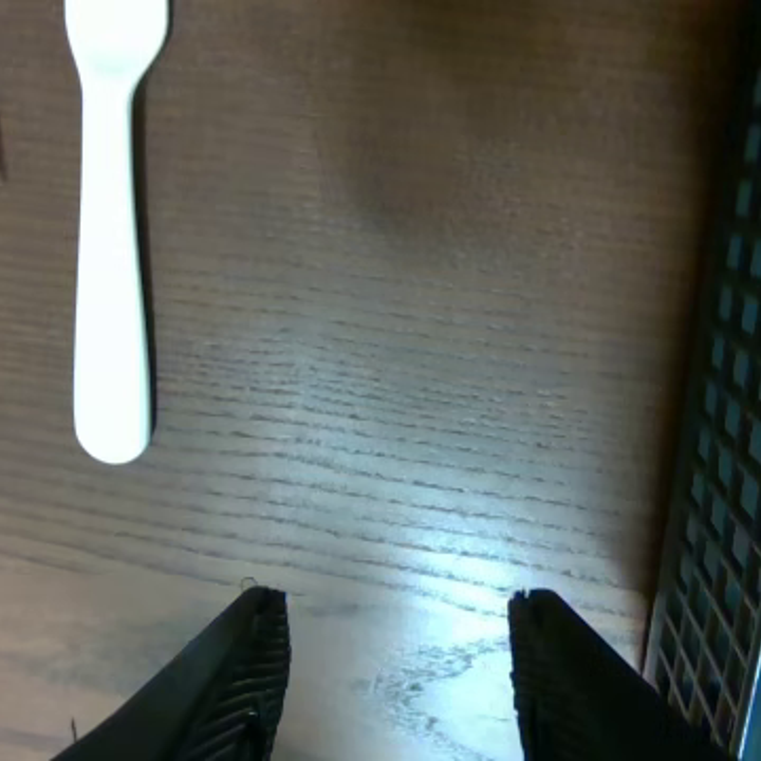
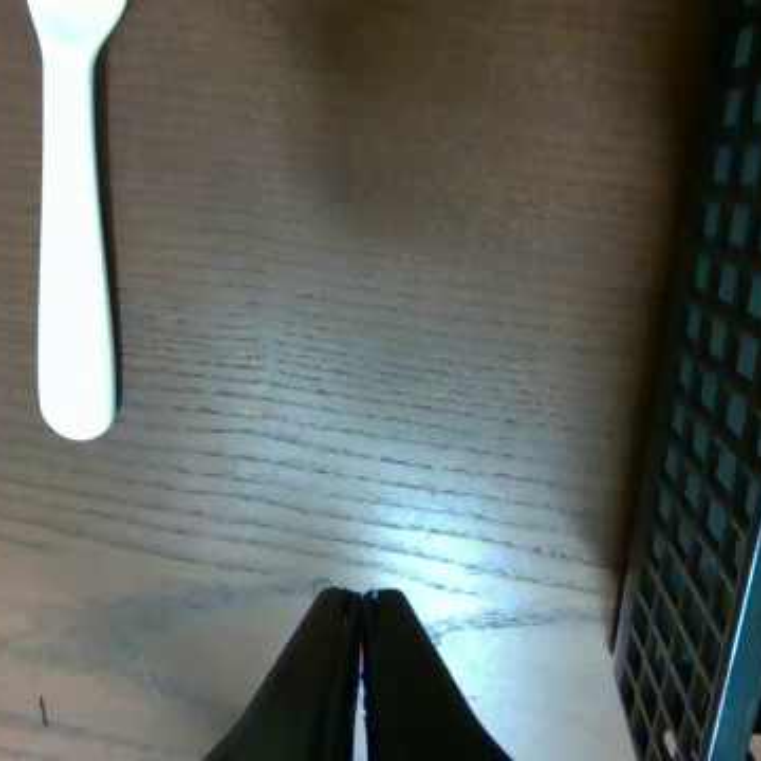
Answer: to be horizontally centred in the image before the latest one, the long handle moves right.
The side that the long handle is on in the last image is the left.
